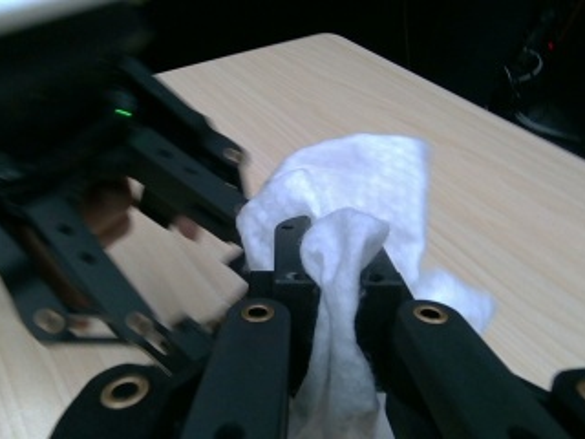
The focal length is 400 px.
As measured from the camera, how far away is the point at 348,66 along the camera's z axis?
55.1 cm

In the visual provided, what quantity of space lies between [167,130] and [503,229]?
311mm

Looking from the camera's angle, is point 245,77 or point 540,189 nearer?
point 540,189

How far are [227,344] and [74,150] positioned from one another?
85 mm

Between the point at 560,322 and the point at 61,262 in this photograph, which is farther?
the point at 560,322

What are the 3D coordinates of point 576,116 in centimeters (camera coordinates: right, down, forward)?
(101.0, -36.7, 143.2)

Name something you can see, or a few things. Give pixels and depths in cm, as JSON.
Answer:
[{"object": "white wipe", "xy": [351, 227], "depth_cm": 8.7}]

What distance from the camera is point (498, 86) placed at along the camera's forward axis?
5.068ft

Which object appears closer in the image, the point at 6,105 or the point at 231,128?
the point at 6,105

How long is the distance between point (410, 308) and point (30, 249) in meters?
0.103

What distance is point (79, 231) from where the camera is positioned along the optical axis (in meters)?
0.111

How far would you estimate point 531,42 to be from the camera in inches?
57.25

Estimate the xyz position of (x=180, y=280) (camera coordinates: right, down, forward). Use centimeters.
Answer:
(-8.0, 4.4, 28.0)

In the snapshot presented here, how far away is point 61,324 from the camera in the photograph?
103mm

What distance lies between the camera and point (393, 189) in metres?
0.100

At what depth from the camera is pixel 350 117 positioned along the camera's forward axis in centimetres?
45.6

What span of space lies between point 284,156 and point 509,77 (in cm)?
148.0

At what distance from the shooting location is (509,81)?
153.7cm
